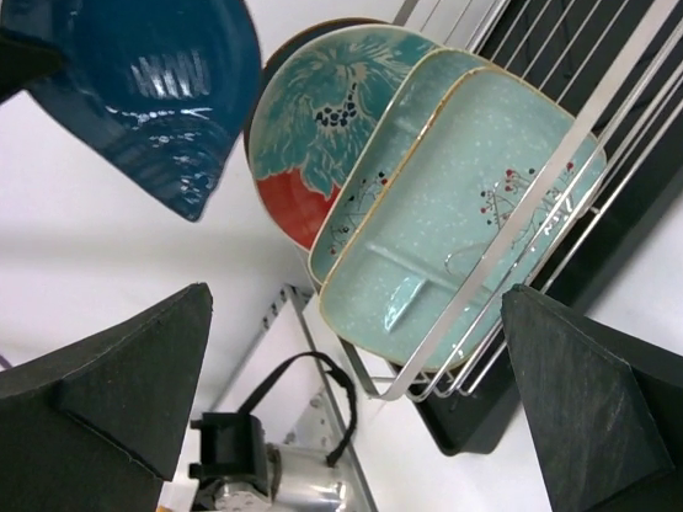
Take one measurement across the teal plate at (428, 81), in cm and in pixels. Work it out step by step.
Actual span ≈ 18.4 cm
Edges: (312, 248), (461, 51)
Span in pixels = √((461 − 312)² + (248 − 51)²) = 247 px
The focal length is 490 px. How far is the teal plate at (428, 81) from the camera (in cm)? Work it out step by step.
Depth = focal length × actual span / span in pixels = 490 × 18.4 / 247 = 36.5 cm
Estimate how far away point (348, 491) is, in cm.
50.3
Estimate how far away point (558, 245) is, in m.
0.348
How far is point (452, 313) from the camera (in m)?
0.305
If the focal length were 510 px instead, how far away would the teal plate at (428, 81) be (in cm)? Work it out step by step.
Depth = focal length × actual span / span in pixels = 510 × 18.4 / 247 = 38.0 cm
